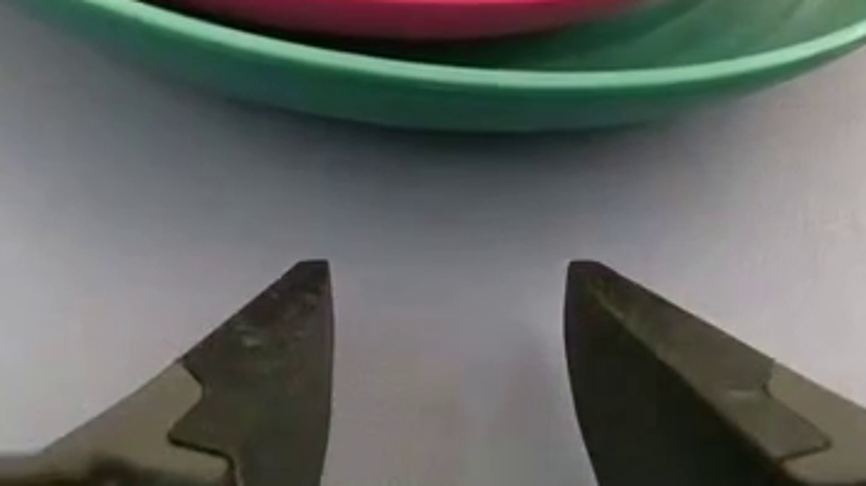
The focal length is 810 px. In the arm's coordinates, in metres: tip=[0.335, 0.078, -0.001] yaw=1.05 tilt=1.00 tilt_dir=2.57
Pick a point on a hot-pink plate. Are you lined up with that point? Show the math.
Hot-pink plate: at (336, 1)
Spot straight below the gripper: (444, 350)
Error right in the picture: about -0.019 m
Error up in the picture: about 0.033 m
Picture right, in the arm's axes = (cos(yaw), sin(yaw)) = (cos(1.05), sin(1.05)) = (0.498, 0.867)
Picture up, in the arm's axes = (-sin(yaw), cos(yaw)) = (-0.867, 0.498)
Move = error right * picture right + error up * picture up = -0.019 * (0.498, 0.867) + 0.033 * (-0.867, 0.498) = (-0.038, 0.000) m
Target = tip + move = (0.335, 0.078) + (-0.038, 0.000) = (0.297, 0.078) m
Distance to move = sqrt((-0.038)^2 + 0.000^2) = 0.038 m
Lined up (within 0.02 m)? 0.038 >= 0.02, so no
